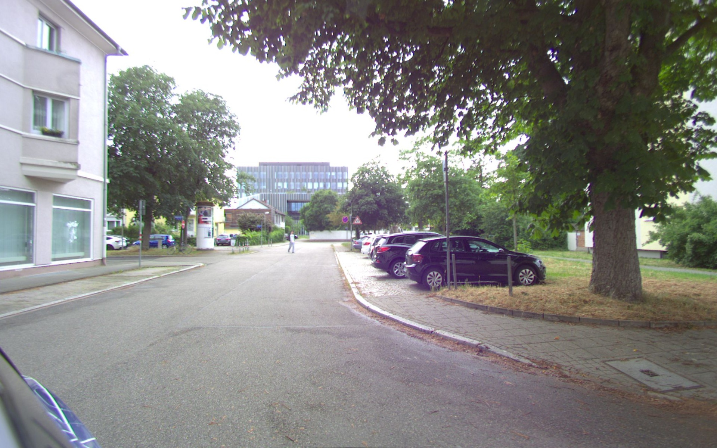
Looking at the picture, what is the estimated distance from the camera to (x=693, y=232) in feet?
49.4

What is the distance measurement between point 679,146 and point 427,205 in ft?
64.0

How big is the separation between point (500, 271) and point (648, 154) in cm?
545

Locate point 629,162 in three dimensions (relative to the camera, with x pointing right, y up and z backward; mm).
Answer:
(4210, 884, -5680)

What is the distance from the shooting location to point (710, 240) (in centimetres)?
1448

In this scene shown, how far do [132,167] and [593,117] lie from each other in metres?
26.5

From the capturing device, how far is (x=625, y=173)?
571 cm

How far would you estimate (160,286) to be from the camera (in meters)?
11.1

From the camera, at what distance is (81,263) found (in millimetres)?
15919

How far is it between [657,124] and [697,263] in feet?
45.3

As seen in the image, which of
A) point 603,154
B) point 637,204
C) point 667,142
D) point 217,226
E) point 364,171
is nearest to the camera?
point 637,204

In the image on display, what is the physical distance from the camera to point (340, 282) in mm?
12988

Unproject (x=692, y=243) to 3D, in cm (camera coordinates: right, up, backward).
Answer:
(1359, -80, -1490)

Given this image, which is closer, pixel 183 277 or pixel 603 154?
pixel 603 154

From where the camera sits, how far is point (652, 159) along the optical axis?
5281mm

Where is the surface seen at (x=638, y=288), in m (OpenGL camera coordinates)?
(5.00, -1.12, -6.54)

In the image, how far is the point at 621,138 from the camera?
5780mm

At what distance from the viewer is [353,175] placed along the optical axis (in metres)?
35.1

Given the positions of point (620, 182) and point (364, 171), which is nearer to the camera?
point (620, 182)

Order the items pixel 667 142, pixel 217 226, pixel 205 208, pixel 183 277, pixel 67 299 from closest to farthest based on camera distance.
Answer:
pixel 667 142 < pixel 67 299 < pixel 183 277 < pixel 205 208 < pixel 217 226

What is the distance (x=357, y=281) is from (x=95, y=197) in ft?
42.0

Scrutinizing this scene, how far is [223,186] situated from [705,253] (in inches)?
1239

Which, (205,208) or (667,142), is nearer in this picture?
(667,142)
